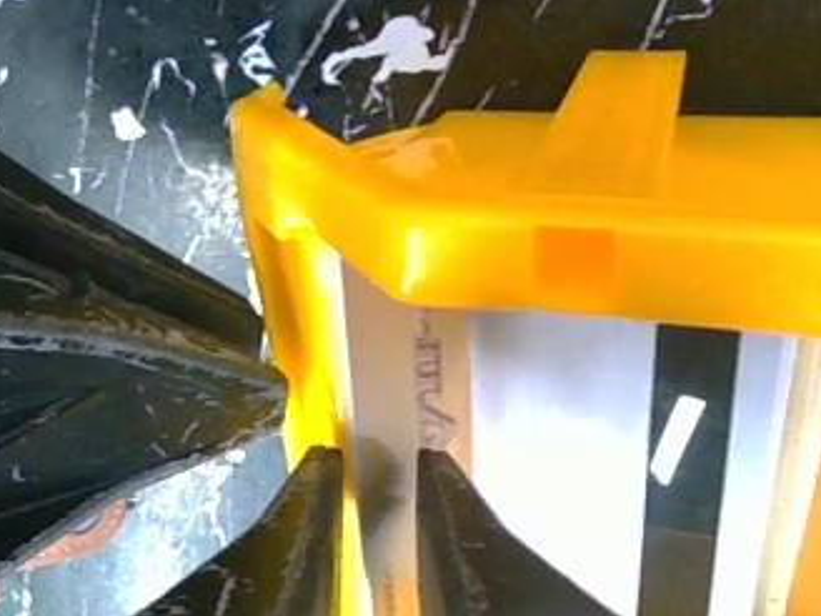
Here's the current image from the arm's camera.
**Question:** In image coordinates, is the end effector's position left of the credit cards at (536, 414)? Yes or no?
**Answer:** Yes

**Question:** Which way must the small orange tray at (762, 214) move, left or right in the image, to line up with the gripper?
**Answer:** Left

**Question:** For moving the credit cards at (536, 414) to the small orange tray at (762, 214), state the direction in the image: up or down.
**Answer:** Up

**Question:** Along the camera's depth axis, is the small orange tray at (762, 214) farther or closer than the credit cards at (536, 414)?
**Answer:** Closer

